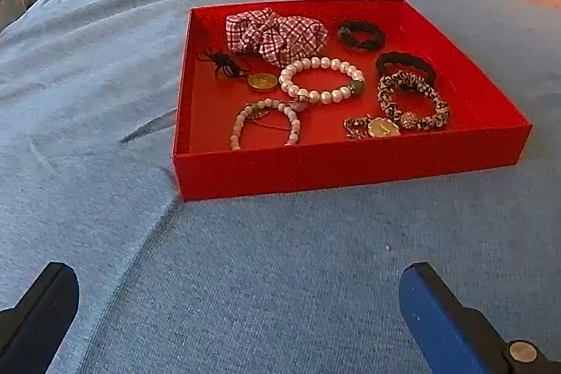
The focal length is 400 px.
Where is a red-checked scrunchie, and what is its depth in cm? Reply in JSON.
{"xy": [277, 38], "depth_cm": 34.0}
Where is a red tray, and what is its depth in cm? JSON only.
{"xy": [488, 132], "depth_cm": 21.9}
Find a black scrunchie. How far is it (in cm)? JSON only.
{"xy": [349, 29], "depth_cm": 40.1}
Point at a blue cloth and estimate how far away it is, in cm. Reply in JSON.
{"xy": [237, 357], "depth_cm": 16.7}
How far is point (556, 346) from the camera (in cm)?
13.6
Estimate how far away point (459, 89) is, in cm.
30.7
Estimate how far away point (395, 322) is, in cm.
16.8
